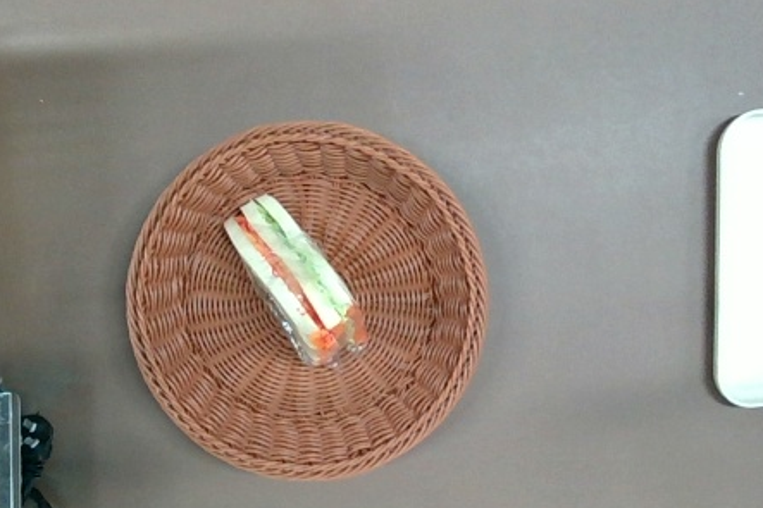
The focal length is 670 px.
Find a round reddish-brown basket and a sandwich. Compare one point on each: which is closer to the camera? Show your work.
Round reddish-brown basket: pixel (217, 362), depth ≈ 59.2 cm
Sandwich: pixel (310, 298), depth ≈ 48.0 cm
Compare the depths: 48.0 < 59.2
Closer: sandwich
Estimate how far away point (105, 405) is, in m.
0.60
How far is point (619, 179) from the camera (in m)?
0.59
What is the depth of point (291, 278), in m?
0.49
